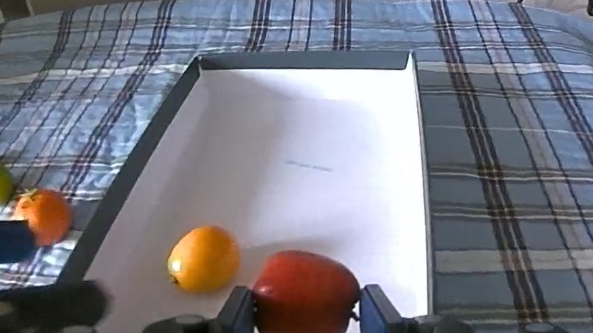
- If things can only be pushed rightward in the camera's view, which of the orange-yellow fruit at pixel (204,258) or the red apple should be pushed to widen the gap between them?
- The red apple
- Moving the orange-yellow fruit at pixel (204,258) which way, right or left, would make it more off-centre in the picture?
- Left
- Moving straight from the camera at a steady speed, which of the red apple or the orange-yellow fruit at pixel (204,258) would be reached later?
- The orange-yellow fruit
